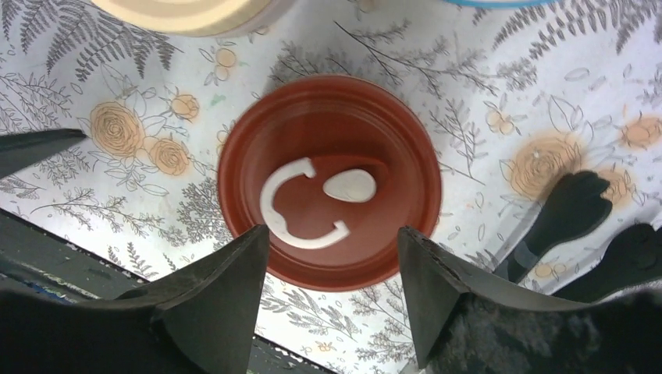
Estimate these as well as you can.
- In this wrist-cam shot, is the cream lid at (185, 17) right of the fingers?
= no
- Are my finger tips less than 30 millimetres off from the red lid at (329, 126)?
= no
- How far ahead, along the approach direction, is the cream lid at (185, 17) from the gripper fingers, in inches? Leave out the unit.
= 2.6
